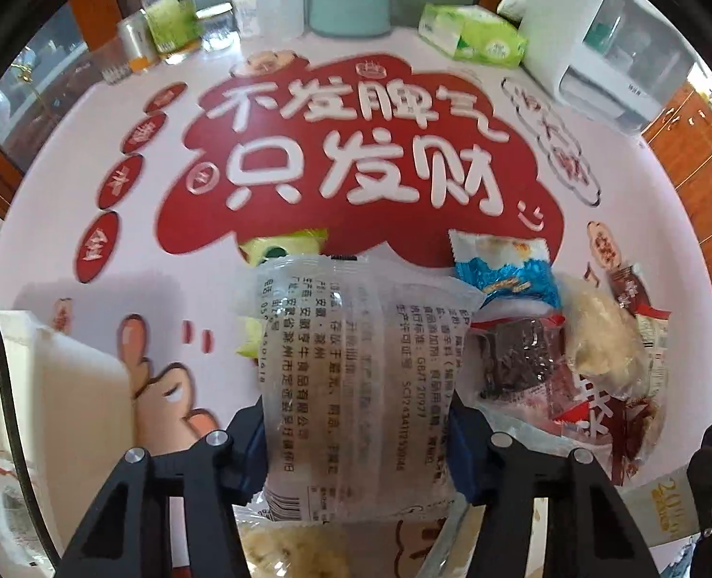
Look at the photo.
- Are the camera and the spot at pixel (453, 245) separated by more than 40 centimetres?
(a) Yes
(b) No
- b
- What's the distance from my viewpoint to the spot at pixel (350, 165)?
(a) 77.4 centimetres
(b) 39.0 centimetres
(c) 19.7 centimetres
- c
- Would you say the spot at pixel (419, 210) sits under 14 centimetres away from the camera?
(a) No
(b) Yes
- a
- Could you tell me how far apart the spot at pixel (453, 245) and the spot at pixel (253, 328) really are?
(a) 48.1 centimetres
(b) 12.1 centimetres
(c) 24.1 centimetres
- b
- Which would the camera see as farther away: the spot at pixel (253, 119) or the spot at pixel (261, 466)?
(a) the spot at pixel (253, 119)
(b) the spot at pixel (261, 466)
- a
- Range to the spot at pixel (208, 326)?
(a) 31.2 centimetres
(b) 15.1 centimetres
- b
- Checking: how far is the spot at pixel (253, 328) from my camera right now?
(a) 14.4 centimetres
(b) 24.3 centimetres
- a
